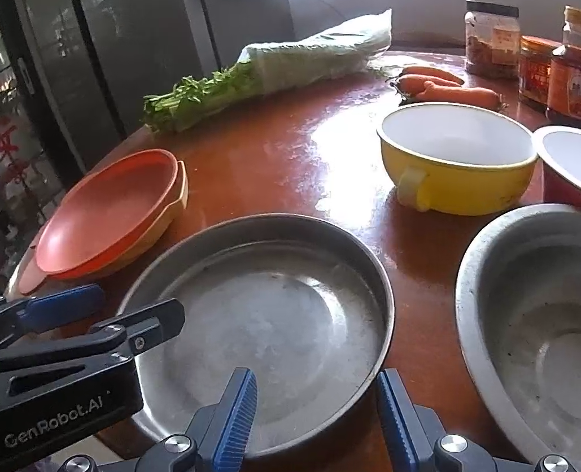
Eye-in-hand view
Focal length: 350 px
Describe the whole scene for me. A shiny brown tabletop holds metal dishes, a yellow cup with a white inside, and an orange-red bowl or plate on the left. Further back are leafy greens in a clear wrapper, some orange-red carrot-like vegetables and a few jars. Parts of a black gripper show along the left and bottom edges.
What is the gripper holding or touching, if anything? The rim of a grey metal plate, it seems.
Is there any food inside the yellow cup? No, the yellow cup looks empty from what can be seen.
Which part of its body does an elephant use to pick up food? An elephant picks up food with its trunk.
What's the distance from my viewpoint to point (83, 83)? The depth is 1139 mm.
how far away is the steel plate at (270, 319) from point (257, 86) My estimate is 384 mm.
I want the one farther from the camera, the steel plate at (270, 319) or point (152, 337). My answer is the steel plate at (270, 319).
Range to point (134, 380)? The camera is 95 mm from point (134, 380).
